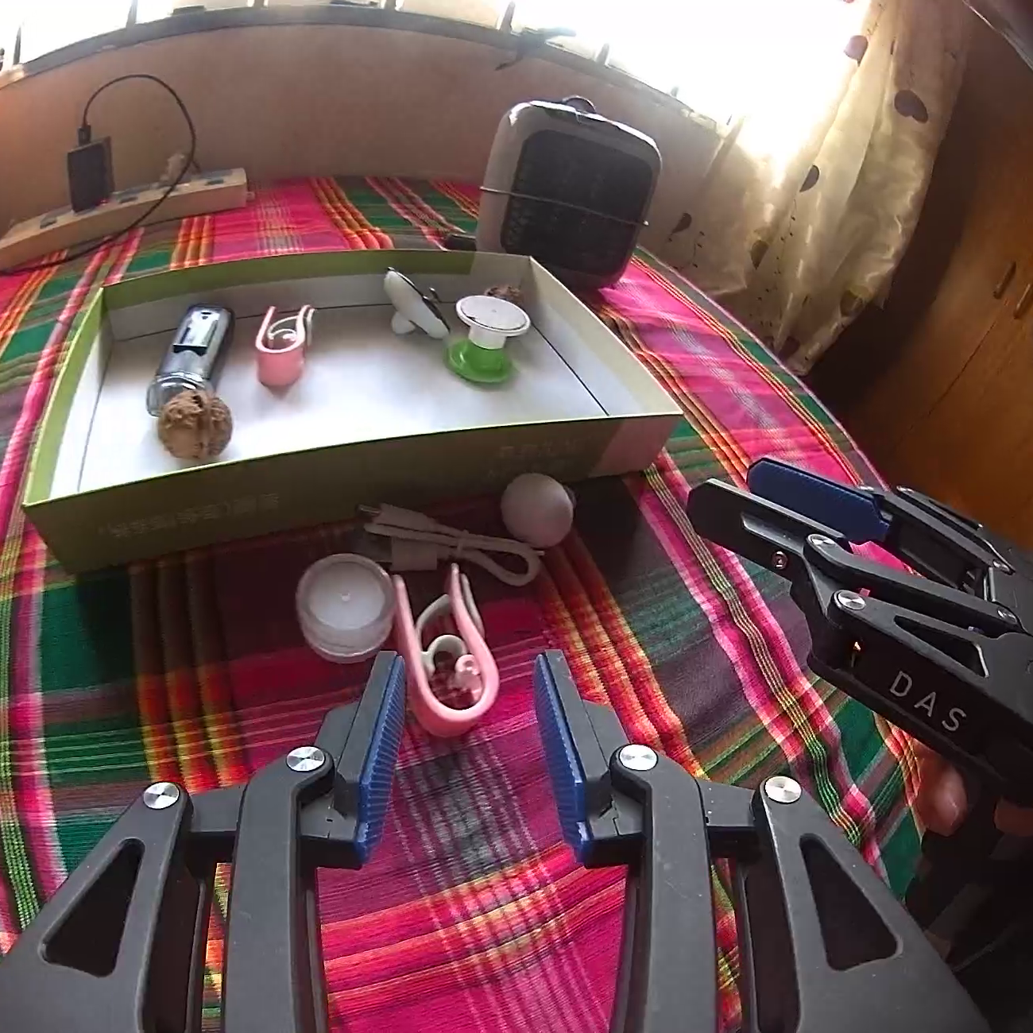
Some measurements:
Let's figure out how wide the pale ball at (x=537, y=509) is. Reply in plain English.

To fit around the pale ball at (x=537, y=509), the fingers should spread 2.6 cm.

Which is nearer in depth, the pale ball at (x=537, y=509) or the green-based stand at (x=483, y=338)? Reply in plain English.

Checking the pale ball at (x=537, y=509) against the green-based stand at (x=483, y=338), the one with less depth is the pale ball.

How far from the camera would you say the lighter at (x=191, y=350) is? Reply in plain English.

The distance from the camera to the lighter at (x=191, y=350) is 16.5 cm.

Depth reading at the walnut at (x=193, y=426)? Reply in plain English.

The walnut at (x=193, y=426) lies at roughly 14.3 cm from the camera.

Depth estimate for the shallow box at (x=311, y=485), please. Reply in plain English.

The shallow box at (x=311, y=485) sits 14.0 cm from the camera.

